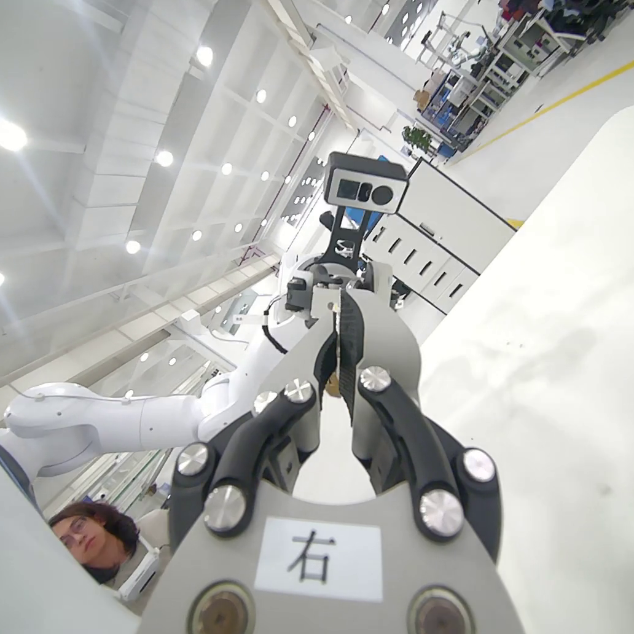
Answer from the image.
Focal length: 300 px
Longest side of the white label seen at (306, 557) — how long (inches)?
Roughly 0.9 in at its longest.
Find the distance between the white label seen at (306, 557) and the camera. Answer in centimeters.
The depth is 5.3 cm.
